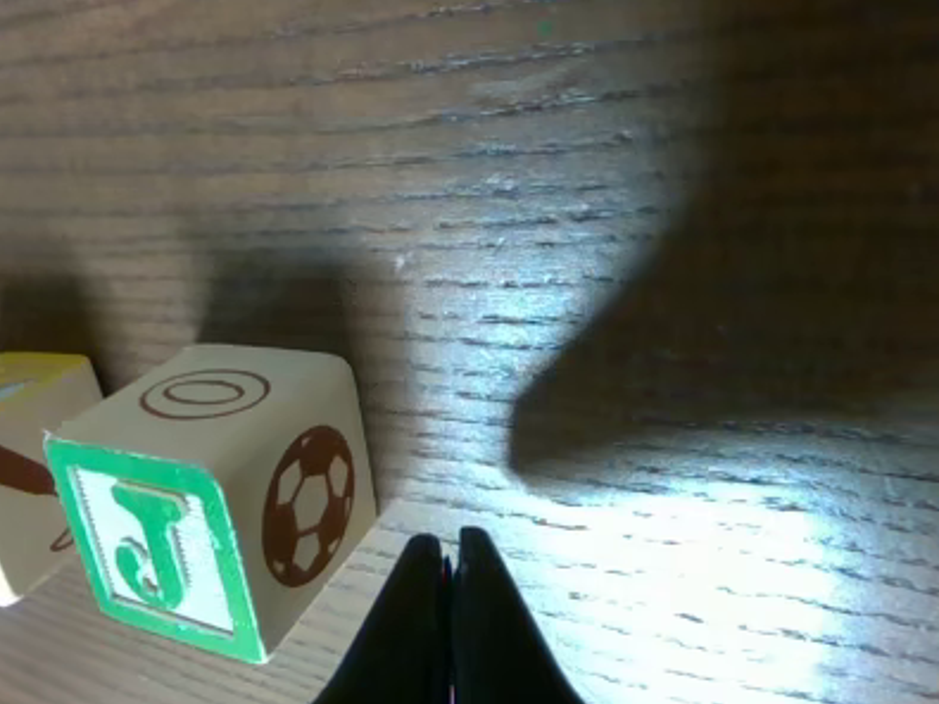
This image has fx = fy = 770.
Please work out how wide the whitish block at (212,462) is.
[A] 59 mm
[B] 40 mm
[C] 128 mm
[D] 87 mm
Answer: [B] 40 mm
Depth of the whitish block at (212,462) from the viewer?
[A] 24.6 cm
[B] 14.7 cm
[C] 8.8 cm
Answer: [C] 8.8 cm
